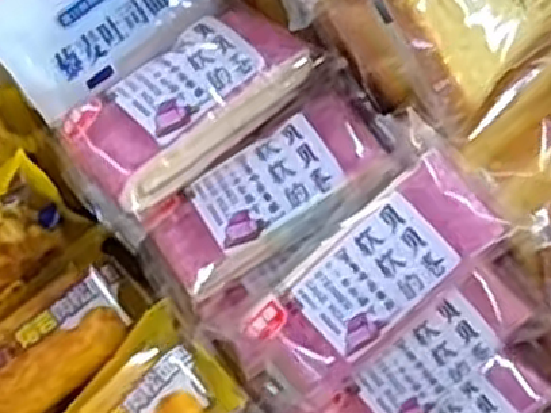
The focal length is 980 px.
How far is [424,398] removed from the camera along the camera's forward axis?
474mm

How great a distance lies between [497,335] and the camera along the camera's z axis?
1.580 ft

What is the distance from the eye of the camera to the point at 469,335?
473 mm

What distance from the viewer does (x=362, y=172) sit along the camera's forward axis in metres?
0.48

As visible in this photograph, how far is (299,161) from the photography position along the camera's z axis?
469 mm

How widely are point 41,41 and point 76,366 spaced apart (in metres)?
0.16

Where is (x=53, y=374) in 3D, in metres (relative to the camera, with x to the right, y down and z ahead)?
(-0.108, 0.081, 0.484)

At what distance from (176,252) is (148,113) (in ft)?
0.23

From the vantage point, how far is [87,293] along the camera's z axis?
48.9 centimetres

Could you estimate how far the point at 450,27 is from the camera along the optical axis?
46.4 centimetres

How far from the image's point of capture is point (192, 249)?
47.6 cm

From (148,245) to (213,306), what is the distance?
0.04 metres

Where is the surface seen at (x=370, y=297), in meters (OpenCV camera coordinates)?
(0.042, 0.040, 0.441)

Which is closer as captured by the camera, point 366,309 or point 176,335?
point 366,309

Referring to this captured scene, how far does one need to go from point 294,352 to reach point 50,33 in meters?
0.19

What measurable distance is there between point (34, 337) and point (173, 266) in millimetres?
75

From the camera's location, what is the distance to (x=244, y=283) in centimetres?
49.6

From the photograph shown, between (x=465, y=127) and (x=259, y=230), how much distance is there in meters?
0.11

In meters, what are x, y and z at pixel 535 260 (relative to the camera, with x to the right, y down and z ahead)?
(0.130, 0.027, 0.494)
